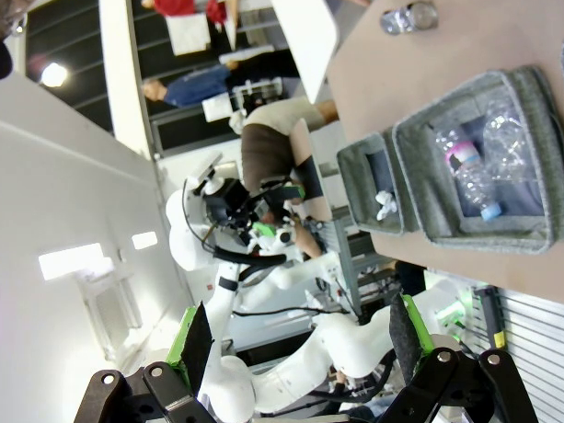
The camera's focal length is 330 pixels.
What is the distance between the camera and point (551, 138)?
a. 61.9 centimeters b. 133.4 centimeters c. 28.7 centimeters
c. 28.7 centimeters
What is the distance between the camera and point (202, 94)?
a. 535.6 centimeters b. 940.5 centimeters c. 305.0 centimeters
c. 305.0 centimeters
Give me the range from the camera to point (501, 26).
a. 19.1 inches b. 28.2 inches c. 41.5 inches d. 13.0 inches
d. 13.0 inches
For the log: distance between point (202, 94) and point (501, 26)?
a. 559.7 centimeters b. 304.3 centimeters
b. 304.3 centimeters
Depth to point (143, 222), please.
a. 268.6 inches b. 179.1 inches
b. 179.1 inches
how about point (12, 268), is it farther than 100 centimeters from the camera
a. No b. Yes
b. Yes
